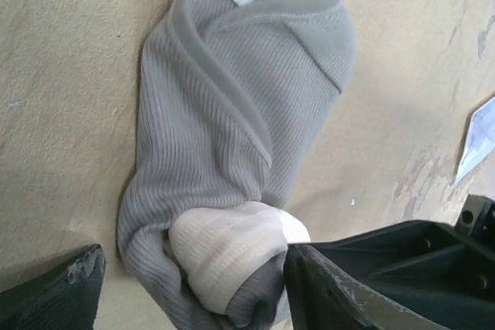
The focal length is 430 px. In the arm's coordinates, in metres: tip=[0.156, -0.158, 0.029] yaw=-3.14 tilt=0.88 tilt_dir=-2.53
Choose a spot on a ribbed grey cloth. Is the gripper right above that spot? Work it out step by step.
Ribbed grey cloth: pixel (247, 58)
Spot straight below the gripper: (203, 254)
Offset right in the image ≈ 0.036 m
Offset up in the image ≈ 0.062 m
Image right, in the arm's axes = (cos(yaw), sin(yaw)) = (cos(-3.14), sin(-3.14)) = (-1.000, -0.002)
Image up, in the arm's axes = (-sin(yaw), cos(yaw)) = (0.002, -1.000)
Move = offset right × image right + offset up × image up = 0.036 × (-1.000, -0.002) + 0.062 × (0.002, -1.000) = (-0.036, -0.062) m
Goal = tip + move = (0.156, -0.158) + (-0.036, -0.062) = (0.120, -0.220) m
Length of the move = √((-0.036)² + (-0.062)²) = 0.072 m
Lined up (within 0.02 m)? 0.072 ≥ 0.02, so no
